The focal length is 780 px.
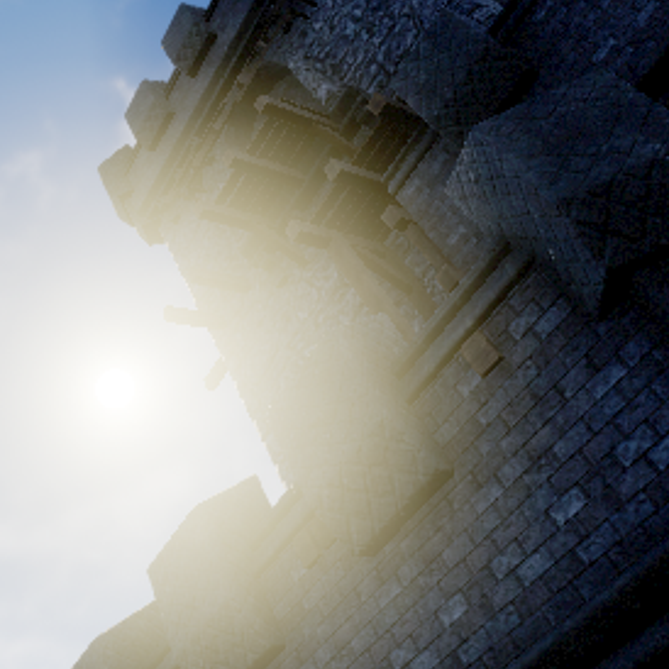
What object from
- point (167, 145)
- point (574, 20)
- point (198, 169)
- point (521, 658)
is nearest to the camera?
point (521, 658)

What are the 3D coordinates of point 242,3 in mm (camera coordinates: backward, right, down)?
(-19347, -2371, -8595)

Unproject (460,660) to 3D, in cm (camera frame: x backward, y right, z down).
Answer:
(-741, 101, 278)

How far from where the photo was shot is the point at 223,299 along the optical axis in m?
19.2

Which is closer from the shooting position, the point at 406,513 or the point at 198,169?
the point at 406,513

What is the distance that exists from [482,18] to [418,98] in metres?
4.13

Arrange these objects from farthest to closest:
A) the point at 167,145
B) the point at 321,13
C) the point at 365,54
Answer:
the point at 167,145
the point at 321,13
the point at 365,54

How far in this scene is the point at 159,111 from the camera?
21.1 m

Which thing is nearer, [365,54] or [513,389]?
[513,389]

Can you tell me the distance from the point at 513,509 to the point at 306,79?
12.9 m

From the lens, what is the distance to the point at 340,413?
26.3 feet

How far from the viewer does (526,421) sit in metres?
7.18

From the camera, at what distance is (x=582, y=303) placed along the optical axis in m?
6.84

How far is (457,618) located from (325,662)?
1.80 meters

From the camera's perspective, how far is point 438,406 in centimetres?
785

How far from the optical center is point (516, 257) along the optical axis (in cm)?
735

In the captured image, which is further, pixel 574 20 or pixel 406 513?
pixel 574 20

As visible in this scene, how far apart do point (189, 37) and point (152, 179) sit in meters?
4.09

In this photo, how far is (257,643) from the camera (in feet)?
29.0

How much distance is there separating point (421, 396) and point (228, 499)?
3.33 metres

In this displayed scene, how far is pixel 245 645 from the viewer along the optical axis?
892cm

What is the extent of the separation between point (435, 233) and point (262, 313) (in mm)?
7153

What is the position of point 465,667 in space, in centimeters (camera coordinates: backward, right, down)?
(-737, 105, 282)
